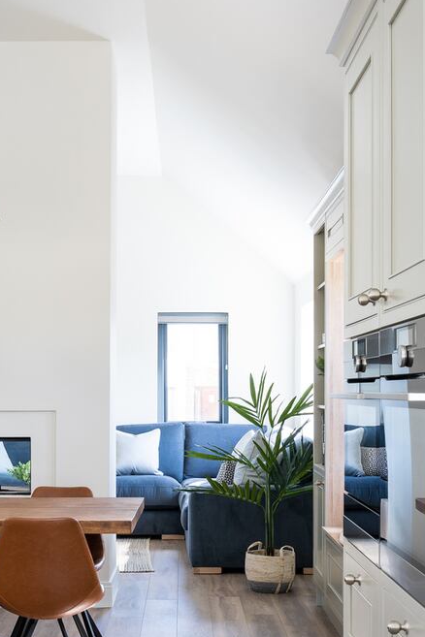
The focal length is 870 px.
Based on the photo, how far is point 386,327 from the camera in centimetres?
198

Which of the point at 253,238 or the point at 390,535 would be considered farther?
the point at 253,238

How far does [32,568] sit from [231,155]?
146 inches

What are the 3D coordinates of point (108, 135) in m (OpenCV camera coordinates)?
(-0.58, -1.01, 4.94)

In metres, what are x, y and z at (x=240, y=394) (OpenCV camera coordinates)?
(0.25, 0.70, 8.06)

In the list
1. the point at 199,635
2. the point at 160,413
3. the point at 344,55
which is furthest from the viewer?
the point at 160,413

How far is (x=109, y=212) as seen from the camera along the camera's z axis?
490 centimetres

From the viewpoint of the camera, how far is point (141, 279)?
821cm

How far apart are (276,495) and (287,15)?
9.29ft

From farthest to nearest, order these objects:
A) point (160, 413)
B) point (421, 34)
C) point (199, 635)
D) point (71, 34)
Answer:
point (160, 413), point (71, 34), point (199, 635), point (421, 34)

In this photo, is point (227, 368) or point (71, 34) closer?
point (71, 34)

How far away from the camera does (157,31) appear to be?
4.67 metres

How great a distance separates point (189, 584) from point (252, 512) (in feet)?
2.02

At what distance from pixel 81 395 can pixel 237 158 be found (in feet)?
6.93

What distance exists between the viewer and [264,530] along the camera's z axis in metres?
5.52

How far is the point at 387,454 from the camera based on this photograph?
1.95m

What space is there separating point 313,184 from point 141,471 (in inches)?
119

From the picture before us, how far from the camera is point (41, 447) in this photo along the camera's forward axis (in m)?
4.79

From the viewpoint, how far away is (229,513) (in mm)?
5549

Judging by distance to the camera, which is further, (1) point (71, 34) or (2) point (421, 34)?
(1) point (71, 34)

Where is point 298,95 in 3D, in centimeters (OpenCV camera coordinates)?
(41, -107, 435)

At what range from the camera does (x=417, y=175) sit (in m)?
1.75

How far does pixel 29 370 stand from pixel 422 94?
11.3ft
